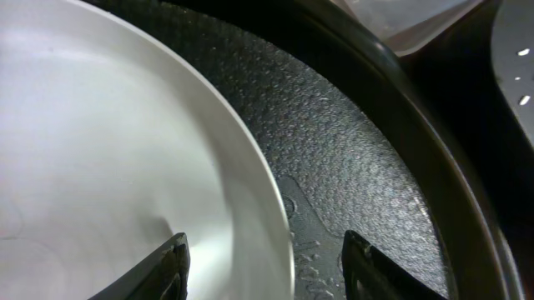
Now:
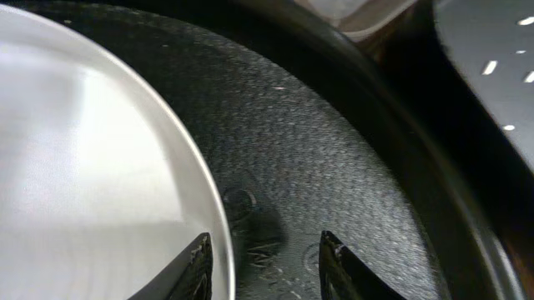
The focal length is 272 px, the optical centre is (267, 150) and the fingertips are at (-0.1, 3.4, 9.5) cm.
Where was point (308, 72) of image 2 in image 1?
[351, 85]
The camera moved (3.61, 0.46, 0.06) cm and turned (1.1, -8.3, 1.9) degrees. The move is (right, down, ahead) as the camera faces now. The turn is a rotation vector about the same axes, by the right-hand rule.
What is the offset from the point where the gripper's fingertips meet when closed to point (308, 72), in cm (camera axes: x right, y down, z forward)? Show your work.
Same point in image 1: (351, 85)
Lens distortion: small
Corrected for the turn = (351, 85) rotated by (-1.1, 8.3, -1.9) degrees = (394, 83)
Parallax in x = 394 - 308 = 86 px
Pixels from centre = 394 - 267 = 127 px
Depth = (focal length * move right - pixels from centre * move ahead) / parallax = (272 * 3.61 - 127 * 0.06) / 86 = (981.92 - 7.62) / 86 = 974.3 / 86 = 11.3 cm
Right of the camera = (x - centre x) * depth / focal length = (308 - 267) * 11.3 / 272 = 1.7 cm
Down from the camera = (y - centre y) * depth / focal length = (72 - 150) * 11.3 / 272 = -3.2 cm
From the fingertips = (right, down, depth) - fingertips = (1.7, -3.2, 11.3) - (-0.1, 3.4, 9.5) = (1.8, -6.6, 1.8) cm
Would closing now pinch that exact spot? no
